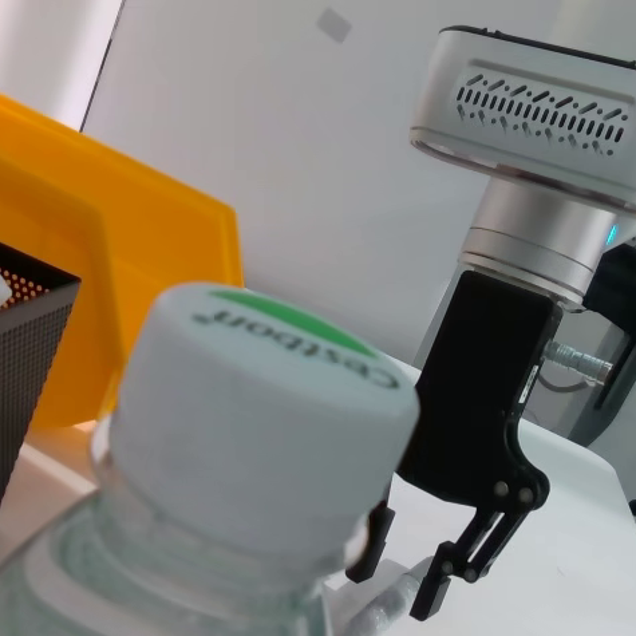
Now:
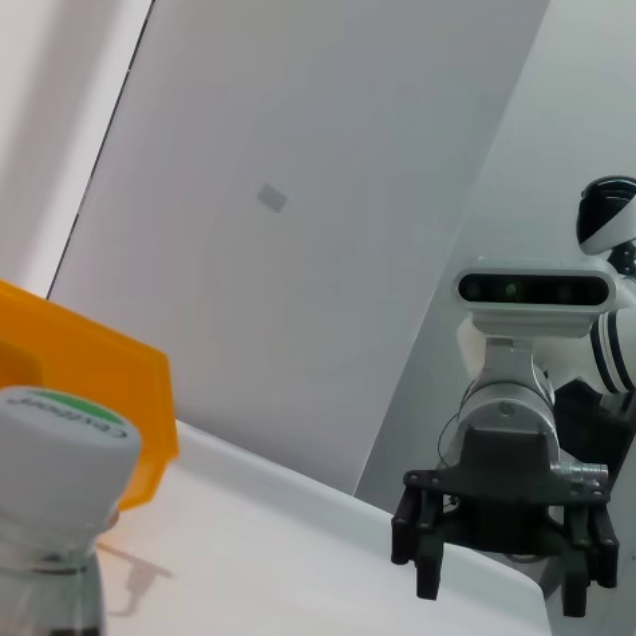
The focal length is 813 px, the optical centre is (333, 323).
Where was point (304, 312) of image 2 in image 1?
[366, 163]
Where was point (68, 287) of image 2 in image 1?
[102, 125]
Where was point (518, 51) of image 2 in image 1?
out of view
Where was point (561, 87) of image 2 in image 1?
out of view
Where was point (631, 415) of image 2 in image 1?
out of view
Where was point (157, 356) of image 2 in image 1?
[224, 210]
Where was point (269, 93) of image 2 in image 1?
out of view
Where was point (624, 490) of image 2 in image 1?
out of view
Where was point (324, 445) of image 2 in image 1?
[382, 311]
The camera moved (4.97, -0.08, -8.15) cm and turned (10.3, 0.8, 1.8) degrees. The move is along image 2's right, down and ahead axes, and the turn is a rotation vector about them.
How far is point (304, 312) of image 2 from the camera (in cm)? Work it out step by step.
Match in image 1: (366, 163)
Lens distortion: small
Without the rotation = (366, 163) rotated by (-10.3, -0.8, -1.8) degrees = (351, 310)
Disparity in x = 351 - 304 = 47 px
Pixels from centre = 351 - 333 = 18 px
Depth = (focal length * move right - pixels from centre * move ahead) / disparity = (813 * 4.97 - 18 * (-8.15)) / 47 = (4040.61 - (-146.7)) / 47 = 4187.31 / 47 = 89.1 cm
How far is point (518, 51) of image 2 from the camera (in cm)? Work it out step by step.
Match in image 1: out of view, so can't triangulate
Depth by eye: about 85.3 cm
